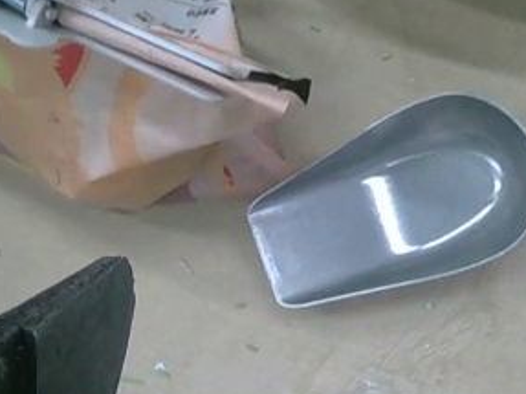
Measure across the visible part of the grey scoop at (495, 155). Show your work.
True span ≈ 6.7 cm
Opposite edges: (476, 97), (522, 237)
Span in pixels = sqrt((522 - 476)^2 + (237 - 97)^2) = 147 px
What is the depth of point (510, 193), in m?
0.352
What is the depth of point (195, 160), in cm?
32.3
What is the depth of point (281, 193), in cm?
35.0
